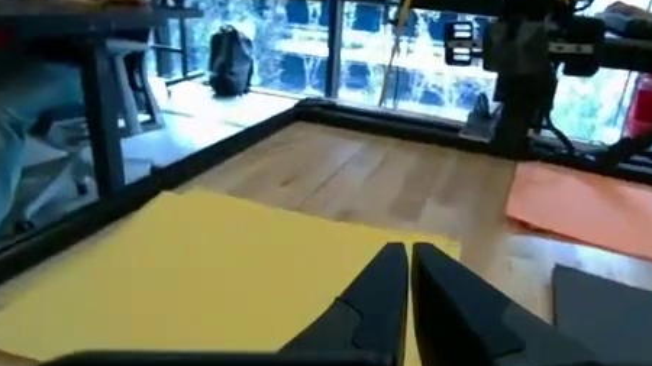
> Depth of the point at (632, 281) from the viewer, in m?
0.412
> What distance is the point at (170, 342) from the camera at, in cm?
32.9
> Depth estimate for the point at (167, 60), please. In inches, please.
152.4
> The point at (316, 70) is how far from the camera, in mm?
3739
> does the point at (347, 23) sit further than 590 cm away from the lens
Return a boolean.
False
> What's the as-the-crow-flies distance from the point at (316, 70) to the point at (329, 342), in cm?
379.0
